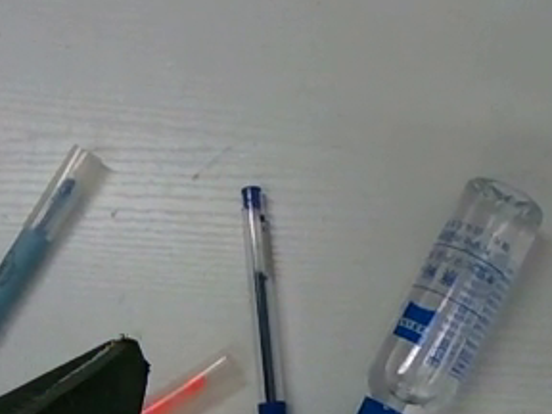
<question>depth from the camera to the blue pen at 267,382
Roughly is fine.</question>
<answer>28 centimetres</answer>
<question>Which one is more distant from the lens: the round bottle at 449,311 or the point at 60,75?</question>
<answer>the point at 60,75</answer>
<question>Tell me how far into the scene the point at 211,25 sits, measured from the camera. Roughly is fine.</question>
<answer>33 centimetres</answer>
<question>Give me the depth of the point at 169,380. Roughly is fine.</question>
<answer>29 centimetres</answer>
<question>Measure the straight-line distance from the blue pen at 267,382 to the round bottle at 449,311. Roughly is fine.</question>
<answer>7 centimetres</answer>
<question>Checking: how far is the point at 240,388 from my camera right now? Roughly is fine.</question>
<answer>28 centimetres</answer>
